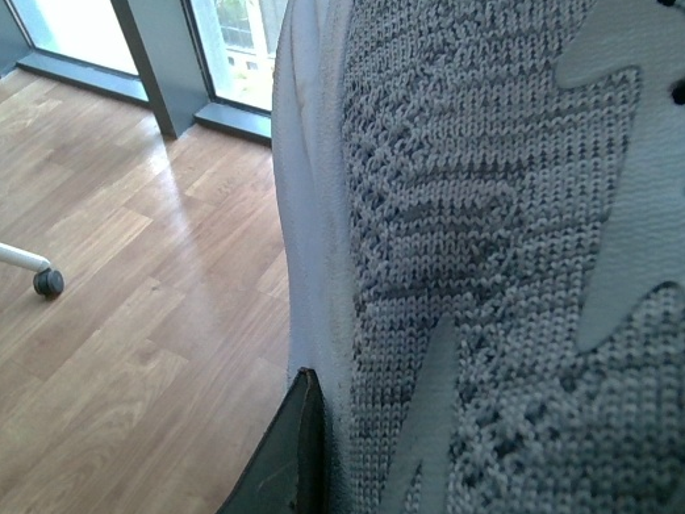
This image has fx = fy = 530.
The z-distance from the camera to the spot at pixel x=430, y=100 is 8.3 centimetres.
The spot at pixel x=9, y=235 is more remote from the camera than the spot at pixel x=318, y=101 by 100.3 centimetres.
From where the picture was taken, the spot at pixel x=38, y=246 is about 108.0 centimetres away.
Of the spot at pixel x=567, y=83 and the spot at pixel x=53, y=330, the one in front from the camera's view is the spot at pixel x=567, y=83.
The distance from the camera to the spot at pixel x=87, y=184 is 121.8 centimetres.
Between the spot at pixel x=430, y=100 and the spot at pixel x=567, y=83, the distance is 1.9 centimetres.
